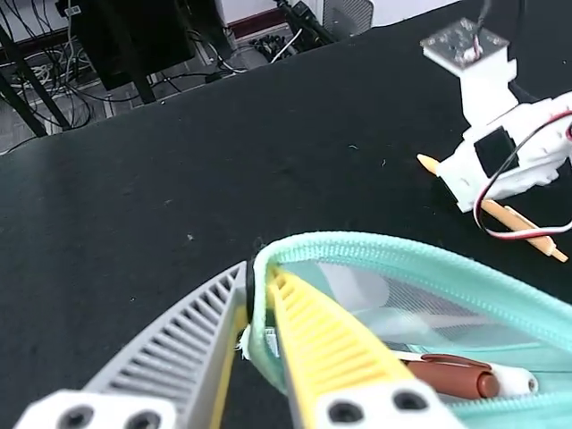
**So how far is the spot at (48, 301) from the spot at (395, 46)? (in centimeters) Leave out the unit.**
42.3

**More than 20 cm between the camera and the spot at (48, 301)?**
yep

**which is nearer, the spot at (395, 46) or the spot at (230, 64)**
spot at (395, 46)

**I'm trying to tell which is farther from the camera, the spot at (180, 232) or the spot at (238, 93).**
spot at (238, 93)

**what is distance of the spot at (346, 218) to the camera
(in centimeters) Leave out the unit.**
36.3

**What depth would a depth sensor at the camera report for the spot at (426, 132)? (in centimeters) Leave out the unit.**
39.7

